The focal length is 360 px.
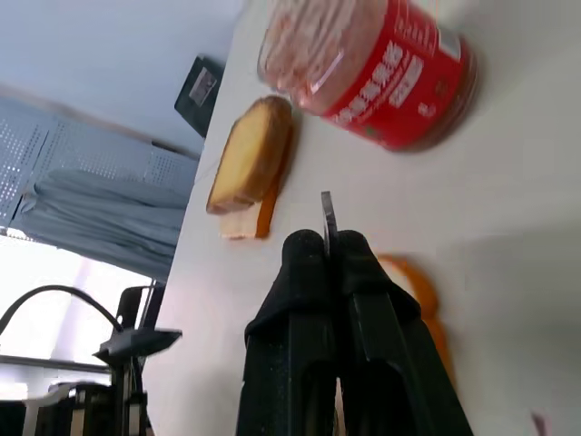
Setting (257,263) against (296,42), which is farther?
(257,263)

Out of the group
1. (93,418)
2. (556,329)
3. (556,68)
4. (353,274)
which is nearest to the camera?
(353,274)

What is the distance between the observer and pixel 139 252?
1.409 m

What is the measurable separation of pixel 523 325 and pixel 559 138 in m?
0.063

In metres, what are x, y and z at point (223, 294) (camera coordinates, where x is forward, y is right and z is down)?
(0.374, -0.064, 0.080)

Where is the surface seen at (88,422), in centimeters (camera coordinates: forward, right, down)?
(23.6, -13.1, 13.7)

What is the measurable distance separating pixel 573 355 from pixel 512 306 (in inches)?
0.81

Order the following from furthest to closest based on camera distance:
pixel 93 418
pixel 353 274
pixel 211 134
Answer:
1. pixel 211 134
2. pixel 93 418
3. pixel 353 274

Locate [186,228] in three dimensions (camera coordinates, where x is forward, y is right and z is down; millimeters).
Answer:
(651, -179, 19)

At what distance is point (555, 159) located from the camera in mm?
117

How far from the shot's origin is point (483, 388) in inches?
4.51

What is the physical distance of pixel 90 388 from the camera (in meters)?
0.245

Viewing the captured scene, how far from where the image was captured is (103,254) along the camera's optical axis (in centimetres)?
135.1

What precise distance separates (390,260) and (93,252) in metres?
1.413

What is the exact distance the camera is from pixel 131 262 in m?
1.391

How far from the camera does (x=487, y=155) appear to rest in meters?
0.139

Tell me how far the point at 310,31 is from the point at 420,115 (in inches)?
2.32

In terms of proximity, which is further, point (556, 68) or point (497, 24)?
point (497, 24)

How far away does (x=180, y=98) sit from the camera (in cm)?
114.4

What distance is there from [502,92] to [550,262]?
0.072m

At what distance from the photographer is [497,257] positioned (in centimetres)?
12.4

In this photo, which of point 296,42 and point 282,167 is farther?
point 282,167
